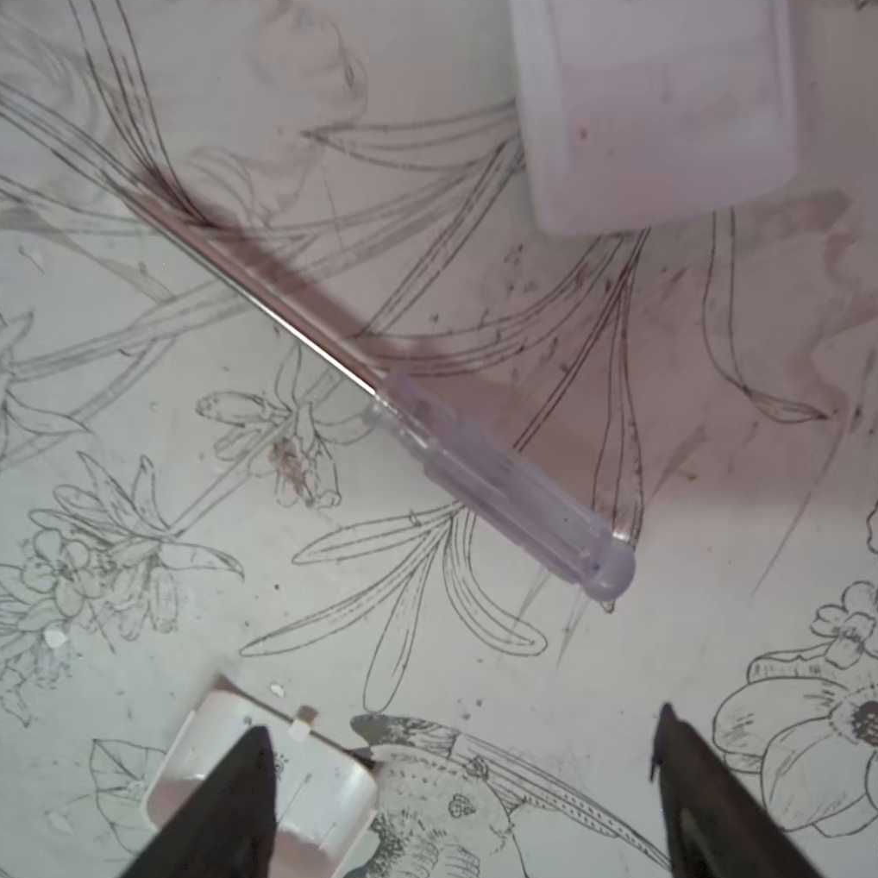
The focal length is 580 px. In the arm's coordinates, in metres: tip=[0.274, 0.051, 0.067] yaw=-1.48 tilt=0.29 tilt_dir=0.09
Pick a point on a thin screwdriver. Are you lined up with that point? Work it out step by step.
Thin screwdriver: at (412, 414)
Spot straight below the gripper: (458, 588)
Gap right in the picture ≈ -0.011 m
Gap up in the picture ≈ 0.044 m
Picture right, in the arm's axes = (cos(yaw), sin(yaw)) = (cos(-1.48), sin(-1.48)) = (0.091, -0.996)
Picture up, in the arm's axes = (-sin(yaw), cos(yaw)) = (0.996, 0.091)
Move = gap right * picture right + gap up * picture up = -0.011 * (0.091, -0.996) + 0.044 * (0.996, 0.091) = (0.043, 0.015) m
Target = tip + move = (0.274, 0.051) + (0.043, 0.015) = (0.317, 0.066) m
Length of the move = sqrt(0.043^2 + 0.015^2) = 0.046 m
Lined up (within 0.02 m)? 0.046 >= 0.02, so no
